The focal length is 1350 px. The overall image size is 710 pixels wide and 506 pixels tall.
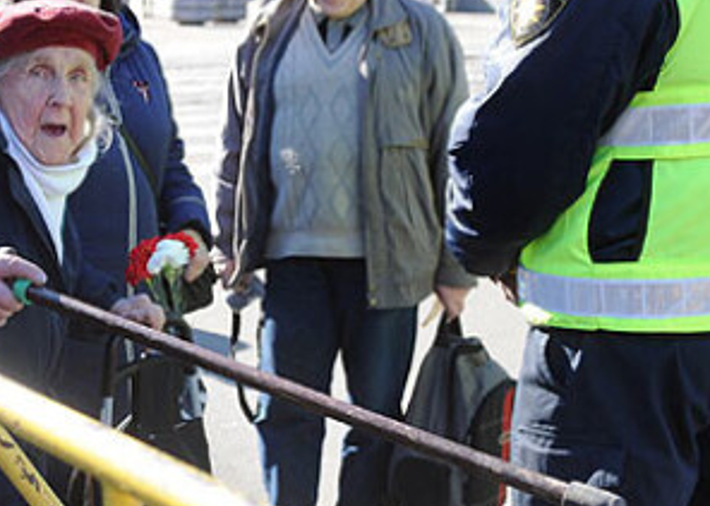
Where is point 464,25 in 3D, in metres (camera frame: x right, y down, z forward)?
(2.20, -4.62, 27.61)

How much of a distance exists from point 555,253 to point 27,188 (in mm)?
1070

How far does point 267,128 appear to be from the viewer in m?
3.99

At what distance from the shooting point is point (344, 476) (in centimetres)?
391

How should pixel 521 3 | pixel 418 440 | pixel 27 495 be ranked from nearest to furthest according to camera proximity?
1. pixel 418 440
2. pixel 27 495
3. pixel 521 3

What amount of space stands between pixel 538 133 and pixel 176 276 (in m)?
0.99

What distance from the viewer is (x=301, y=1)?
4.02m

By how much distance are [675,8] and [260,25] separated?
6.34 feet

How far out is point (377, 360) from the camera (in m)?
3.97

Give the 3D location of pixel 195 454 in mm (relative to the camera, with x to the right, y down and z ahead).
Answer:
(-324, 409, 2747)

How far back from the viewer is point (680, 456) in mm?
2479

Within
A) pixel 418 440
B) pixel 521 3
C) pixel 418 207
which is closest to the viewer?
pixel 418 440

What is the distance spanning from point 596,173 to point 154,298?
109cm

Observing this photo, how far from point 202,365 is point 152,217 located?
144 cm

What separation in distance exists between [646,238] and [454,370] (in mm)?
1277

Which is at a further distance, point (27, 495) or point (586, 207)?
point (586, 207)

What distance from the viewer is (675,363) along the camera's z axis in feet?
7.98

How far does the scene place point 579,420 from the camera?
2.45 m

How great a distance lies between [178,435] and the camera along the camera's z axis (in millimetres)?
2697

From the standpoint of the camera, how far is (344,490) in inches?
154

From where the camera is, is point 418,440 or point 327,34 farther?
point 327,34

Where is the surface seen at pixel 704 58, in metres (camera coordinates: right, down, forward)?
(0.60, -0.34, 2.39)

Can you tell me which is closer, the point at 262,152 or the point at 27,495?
the point at 27,495
